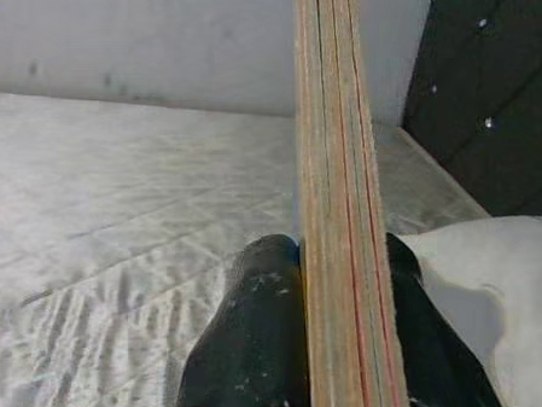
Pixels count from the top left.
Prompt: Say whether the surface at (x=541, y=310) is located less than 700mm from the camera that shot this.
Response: Yes

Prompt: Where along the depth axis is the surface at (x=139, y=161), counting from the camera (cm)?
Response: Approximately 103.1cm.

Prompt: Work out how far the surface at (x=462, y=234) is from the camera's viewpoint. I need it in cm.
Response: That's 68.9cm.

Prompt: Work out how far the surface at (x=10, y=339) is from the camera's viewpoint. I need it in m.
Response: That's 0.575m.

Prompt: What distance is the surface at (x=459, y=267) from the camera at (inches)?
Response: Somewhere near 24.8in.

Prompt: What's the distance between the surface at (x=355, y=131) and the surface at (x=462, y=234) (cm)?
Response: Around 65.8cm, point to point.

